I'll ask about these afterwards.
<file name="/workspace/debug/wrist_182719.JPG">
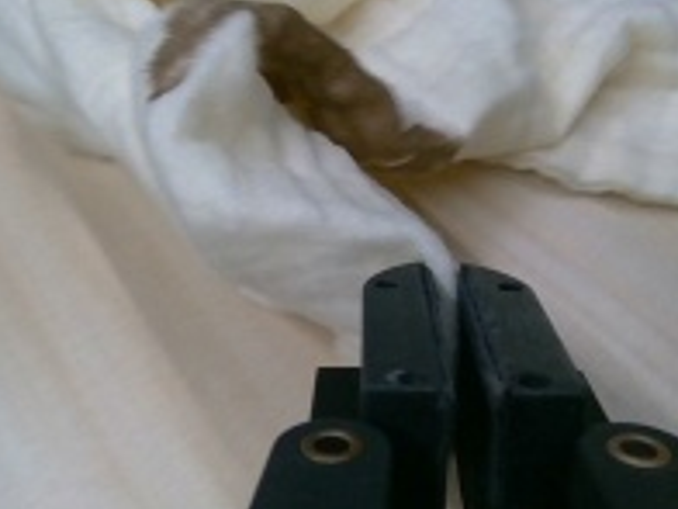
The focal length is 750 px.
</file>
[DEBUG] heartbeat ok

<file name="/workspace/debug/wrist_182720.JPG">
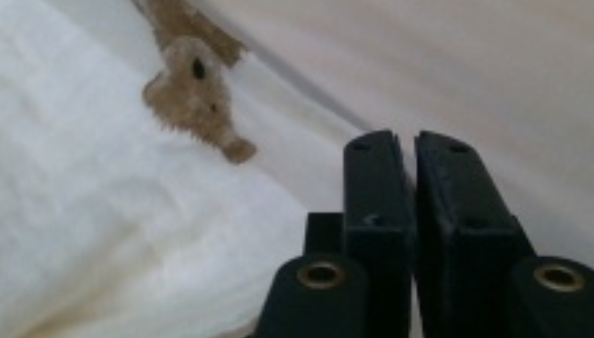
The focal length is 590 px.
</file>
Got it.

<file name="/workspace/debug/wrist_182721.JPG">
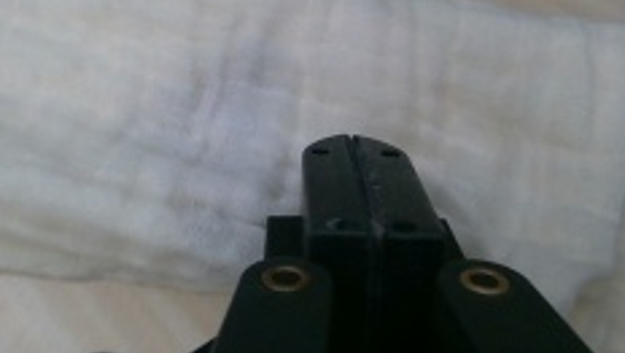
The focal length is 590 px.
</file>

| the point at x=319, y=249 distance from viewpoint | 0.074 m. |
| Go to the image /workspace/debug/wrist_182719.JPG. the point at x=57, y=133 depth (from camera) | 0.194 m. |
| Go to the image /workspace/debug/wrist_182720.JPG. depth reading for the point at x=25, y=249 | 0.146 m. |
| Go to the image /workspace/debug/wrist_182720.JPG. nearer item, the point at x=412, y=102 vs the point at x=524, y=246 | The point at x=524, y=246. |
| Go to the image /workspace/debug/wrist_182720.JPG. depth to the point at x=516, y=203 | 0.138 m. |
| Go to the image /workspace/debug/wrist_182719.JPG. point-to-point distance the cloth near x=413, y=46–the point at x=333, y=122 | 0.027 m. |
